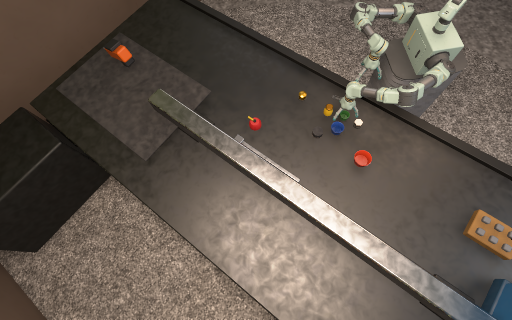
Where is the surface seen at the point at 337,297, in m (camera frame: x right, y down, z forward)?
(0.418, 0.705, 1.431)

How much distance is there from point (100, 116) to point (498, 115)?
11.086 feet

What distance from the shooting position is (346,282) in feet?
4.767

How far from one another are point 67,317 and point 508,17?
201.09 inches

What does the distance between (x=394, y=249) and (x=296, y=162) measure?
697mm

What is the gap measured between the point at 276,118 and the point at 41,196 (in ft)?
6.184

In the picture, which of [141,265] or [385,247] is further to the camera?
[141,265]

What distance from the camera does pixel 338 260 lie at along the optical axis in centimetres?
149.5

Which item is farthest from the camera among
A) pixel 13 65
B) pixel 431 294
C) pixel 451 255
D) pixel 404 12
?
pixel 13 65

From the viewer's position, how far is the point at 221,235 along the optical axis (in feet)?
5.212

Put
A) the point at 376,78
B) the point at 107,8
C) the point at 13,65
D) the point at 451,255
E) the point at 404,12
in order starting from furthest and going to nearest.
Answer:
the point at 107,8 → the point at 13,65 → the point at 376,78 → the point at 404,12 → the point at 451,255

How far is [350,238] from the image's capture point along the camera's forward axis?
1.380 m

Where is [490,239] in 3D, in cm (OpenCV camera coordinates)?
(118.6, 40.2, 141.2)

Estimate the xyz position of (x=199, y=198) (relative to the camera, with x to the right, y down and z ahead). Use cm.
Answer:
(-34.0, 23.1, 167.8)

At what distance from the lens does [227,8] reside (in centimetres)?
335.2

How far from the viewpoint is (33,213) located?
2166 mm

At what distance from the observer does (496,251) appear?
1.415 metres

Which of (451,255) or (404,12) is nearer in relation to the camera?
(451,255)

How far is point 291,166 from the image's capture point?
5.609 ft

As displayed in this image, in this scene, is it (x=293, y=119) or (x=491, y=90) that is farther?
(x=491, y=90)

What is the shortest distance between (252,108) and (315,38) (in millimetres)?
1702

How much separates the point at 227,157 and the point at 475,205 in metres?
1.405

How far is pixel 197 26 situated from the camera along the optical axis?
86.39 inches
